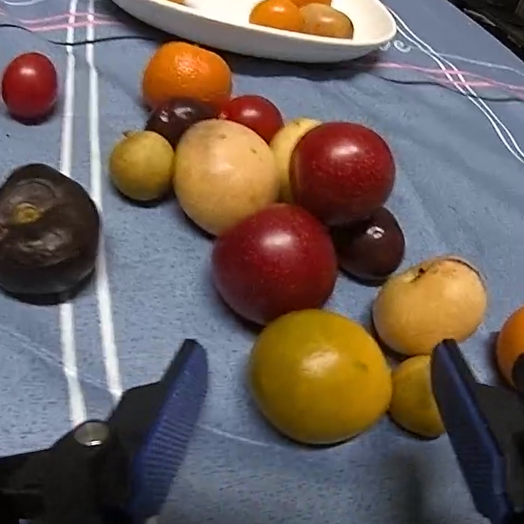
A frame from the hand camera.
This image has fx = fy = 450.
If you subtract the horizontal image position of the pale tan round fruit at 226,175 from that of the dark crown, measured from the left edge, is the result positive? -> No.
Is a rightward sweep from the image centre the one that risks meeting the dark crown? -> No.
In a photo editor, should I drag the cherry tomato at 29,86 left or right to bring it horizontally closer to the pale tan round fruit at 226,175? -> Right.
